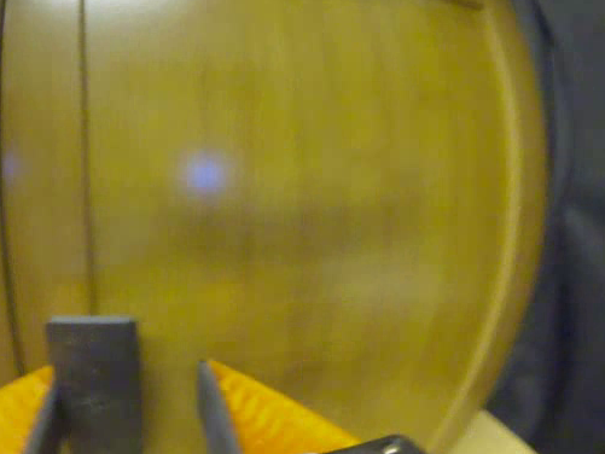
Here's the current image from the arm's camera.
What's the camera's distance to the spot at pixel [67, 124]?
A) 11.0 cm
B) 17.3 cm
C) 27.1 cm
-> A
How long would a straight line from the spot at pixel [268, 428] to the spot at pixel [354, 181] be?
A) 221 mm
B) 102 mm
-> B
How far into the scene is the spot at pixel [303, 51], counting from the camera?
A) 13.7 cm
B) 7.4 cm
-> A
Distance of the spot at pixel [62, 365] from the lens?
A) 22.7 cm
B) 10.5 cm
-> B
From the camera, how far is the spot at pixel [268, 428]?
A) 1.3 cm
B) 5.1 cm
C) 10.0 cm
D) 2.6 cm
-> C
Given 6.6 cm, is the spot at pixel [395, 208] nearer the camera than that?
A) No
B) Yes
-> A
